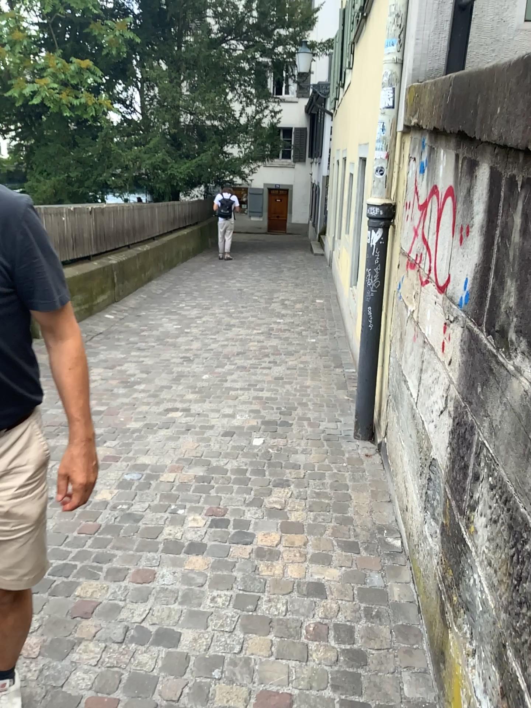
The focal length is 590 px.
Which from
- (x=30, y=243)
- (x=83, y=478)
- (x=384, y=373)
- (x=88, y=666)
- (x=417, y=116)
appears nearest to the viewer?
(x=30, y=243)

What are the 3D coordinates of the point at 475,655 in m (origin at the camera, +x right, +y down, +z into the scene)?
(0.44, 0.65, 1.24)

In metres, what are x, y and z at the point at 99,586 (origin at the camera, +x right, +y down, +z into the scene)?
(-0.60, 0.87, 2.14)

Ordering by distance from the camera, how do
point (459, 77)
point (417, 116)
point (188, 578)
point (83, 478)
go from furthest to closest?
point (417, 116) > point (188, 578) > point (459, 77) > point (83, 478)

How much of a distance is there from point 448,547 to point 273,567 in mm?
845

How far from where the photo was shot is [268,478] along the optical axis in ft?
9.82

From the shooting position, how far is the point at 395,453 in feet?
8.92

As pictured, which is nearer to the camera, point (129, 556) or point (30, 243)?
point (30, 243)

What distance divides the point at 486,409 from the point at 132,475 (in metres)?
2.11

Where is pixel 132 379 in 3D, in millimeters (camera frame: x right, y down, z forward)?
(-987, 245, 4414)

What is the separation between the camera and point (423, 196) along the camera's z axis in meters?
2.18

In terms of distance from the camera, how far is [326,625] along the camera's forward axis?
6.41 ft

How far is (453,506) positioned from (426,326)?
2.09ft

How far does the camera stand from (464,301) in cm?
150

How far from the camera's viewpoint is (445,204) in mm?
1865

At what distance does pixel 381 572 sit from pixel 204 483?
1020 millimetres

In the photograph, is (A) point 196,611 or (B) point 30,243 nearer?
(B) point 30,243

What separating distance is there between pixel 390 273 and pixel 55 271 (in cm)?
211

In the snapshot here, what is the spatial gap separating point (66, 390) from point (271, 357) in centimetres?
367

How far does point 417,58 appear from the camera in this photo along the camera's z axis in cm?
261

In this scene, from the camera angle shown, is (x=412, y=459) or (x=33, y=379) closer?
(x=33, y=379)

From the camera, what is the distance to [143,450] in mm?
3303

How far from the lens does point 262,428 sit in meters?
3.61
